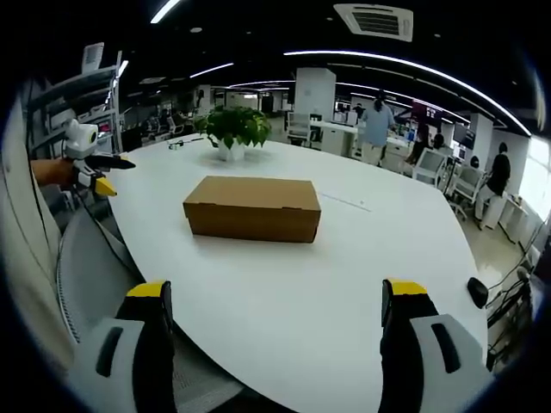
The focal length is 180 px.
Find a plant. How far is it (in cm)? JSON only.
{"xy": [245, 125], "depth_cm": 79.3}
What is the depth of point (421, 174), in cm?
178.9
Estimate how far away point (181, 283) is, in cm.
28.6
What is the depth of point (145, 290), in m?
0.077
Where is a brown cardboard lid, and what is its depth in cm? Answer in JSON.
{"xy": [230, 191], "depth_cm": 41.3}
